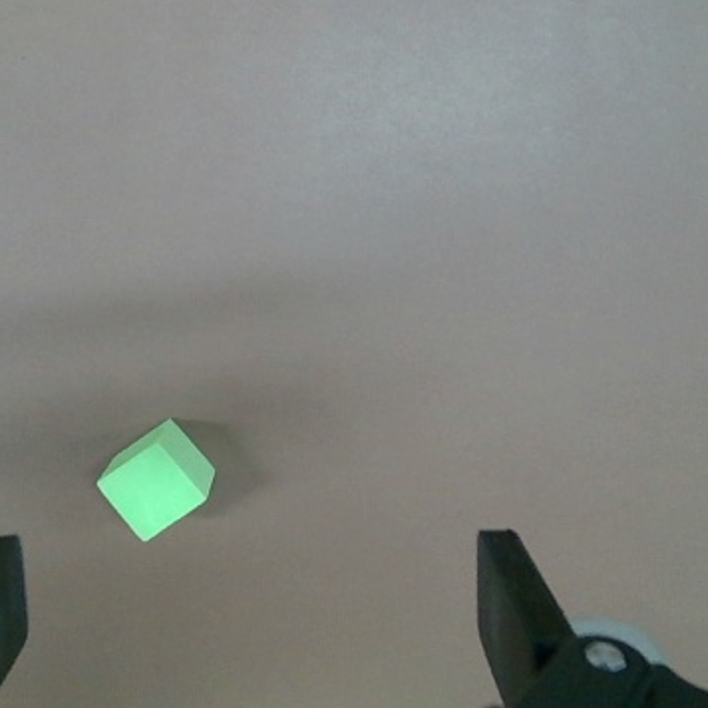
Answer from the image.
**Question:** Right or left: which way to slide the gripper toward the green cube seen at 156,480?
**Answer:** left

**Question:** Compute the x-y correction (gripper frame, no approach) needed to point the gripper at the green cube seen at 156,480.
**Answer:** left by 9.7 cm / down by 15.1 cm

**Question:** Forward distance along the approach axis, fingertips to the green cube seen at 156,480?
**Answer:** approx. 39.8 cm

